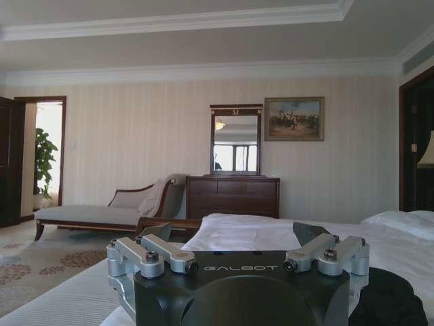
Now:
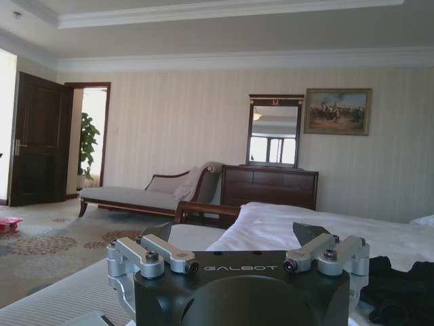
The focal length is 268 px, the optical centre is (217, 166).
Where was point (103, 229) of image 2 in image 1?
[62, 252]
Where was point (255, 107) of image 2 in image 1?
[217, 117]
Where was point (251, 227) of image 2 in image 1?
[207, 241]
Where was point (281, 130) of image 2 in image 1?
[243, 138]
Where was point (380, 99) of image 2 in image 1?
[332, 106]
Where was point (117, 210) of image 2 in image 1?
[78, 230]
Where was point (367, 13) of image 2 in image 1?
[314, 28]
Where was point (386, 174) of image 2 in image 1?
[342, 176]
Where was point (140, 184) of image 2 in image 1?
[102, 200]
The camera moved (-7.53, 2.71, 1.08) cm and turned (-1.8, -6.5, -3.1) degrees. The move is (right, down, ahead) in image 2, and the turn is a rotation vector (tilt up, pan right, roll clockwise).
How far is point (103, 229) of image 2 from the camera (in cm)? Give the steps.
Match in image 1: (62, 252)
Lens distortion: small
Without the rotation = (62, 252) rotated by (1.8, 6.5, 3.1) degrees = (98, 231)
Shift in x = 98 - 103 = -5 px, too small to triangulate
Estimated depth ≈ 309.5 cm
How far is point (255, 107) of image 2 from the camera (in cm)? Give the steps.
Match in image 1: (217, 117)
Lens distortion: small
Without the rotation = (217, 117) rotated by (1.8, 6.5, 3.1) degrees = (251, 109)
Shift in x = 251 - 255 = -4 px, too small to triangulate
Estimated depth ≈ 371.0 cm
